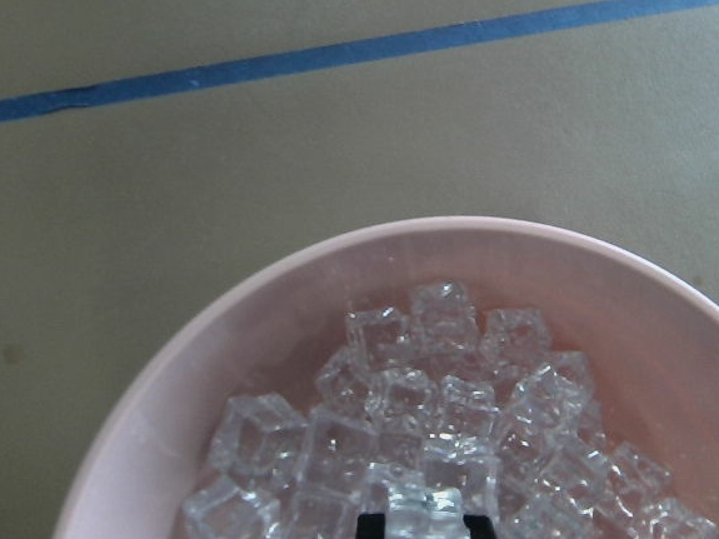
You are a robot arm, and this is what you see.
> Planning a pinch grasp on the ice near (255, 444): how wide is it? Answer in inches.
about 1.1 inches
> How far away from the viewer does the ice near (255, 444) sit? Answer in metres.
about 0.192 metres
